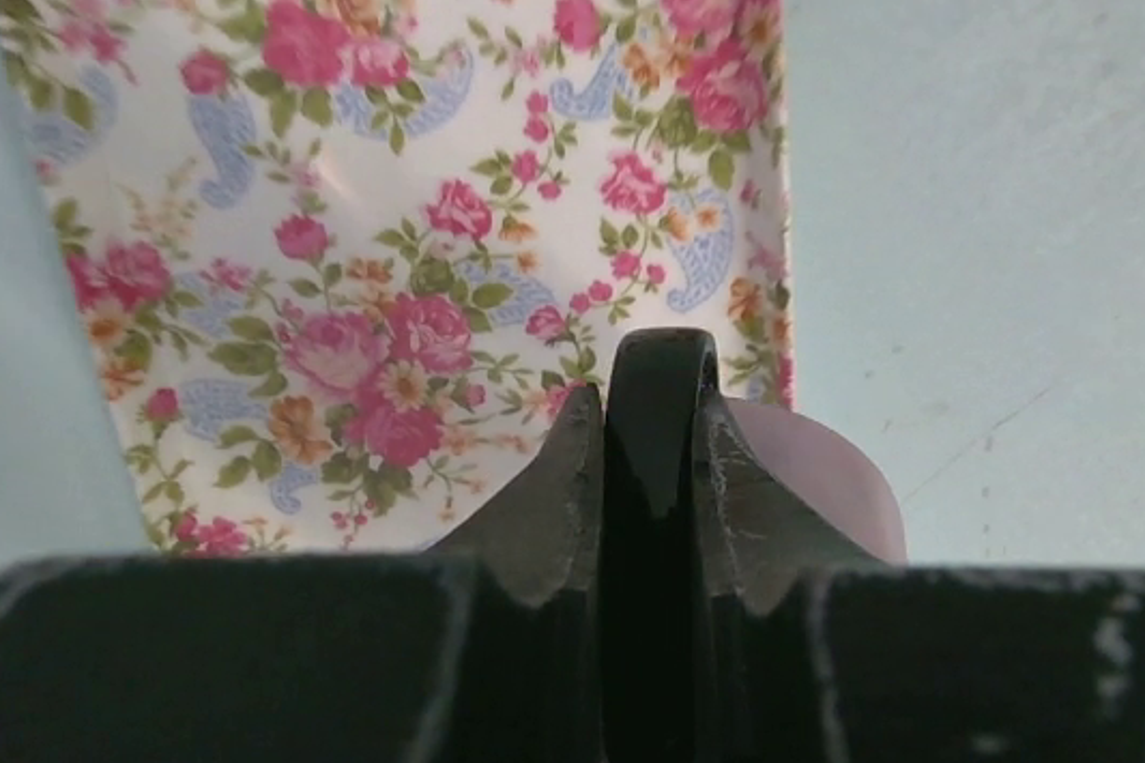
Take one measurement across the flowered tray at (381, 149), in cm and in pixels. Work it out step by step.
Actual size ≈ 21.3 cm
Opposite edges: (60, 242), (782, 185)
Size in pixels = √((782 − 60)² + (242 − 185)²) = 724 px
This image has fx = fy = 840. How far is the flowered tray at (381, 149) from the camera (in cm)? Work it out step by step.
Depth = focal length × actual size ÷ size in pixels = 840 × 21.3 ÷ 724 = 24.7 cm
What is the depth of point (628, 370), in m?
0.137
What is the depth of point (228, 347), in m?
0.269
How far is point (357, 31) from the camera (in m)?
0.240
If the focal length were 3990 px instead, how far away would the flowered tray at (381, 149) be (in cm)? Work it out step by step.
Depth = focal length × actual size ÷ size in pixels = 3990 × 21.3 ÷ 724 = 117.4 cm
